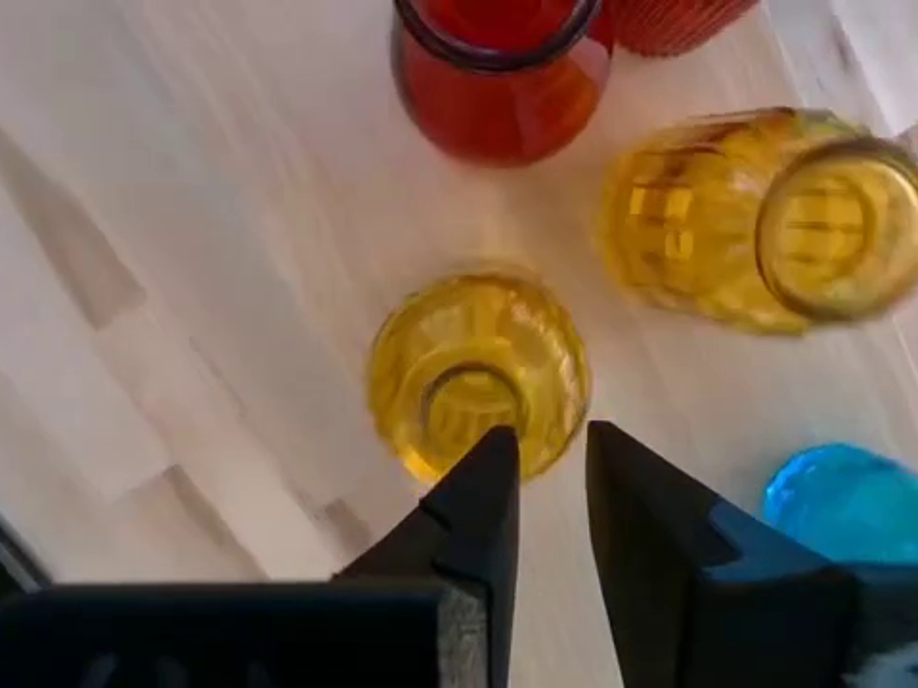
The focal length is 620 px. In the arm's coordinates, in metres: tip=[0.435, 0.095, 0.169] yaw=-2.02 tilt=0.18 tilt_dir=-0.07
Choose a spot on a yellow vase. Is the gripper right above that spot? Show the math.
Yellow vase: at (771, 236)
Spot straight below the gripper: (542, 312)
Offset right in the image: about 0.043 m
Offset up in the image: about 0.037 m
Image right, in the arm's axes = (cos(yaw), sin(yaw)) = (cos(-2.02), sin(-2.02)) = (-0.434, -0.901)
Image up, in the arm's axes = (-sin(yaw), cos(yaw)) = (0.901, -0.434)
Move = offset right * image right + offset up * image up = 0.043 * (-0.434, -0.901) + 0.037 * (0.901, -0.434) = (0.015, -0.055) m
Goal = tip + move = (0.435, 0.095) + (0.015, -0.055) = (0.450, 0.040) m
Distance to move = sqrt(0.015^2 + (-0.055)^2) = 0.057 m
Lined up (within 0.02 m)? 0.057 >= 0.02, so no
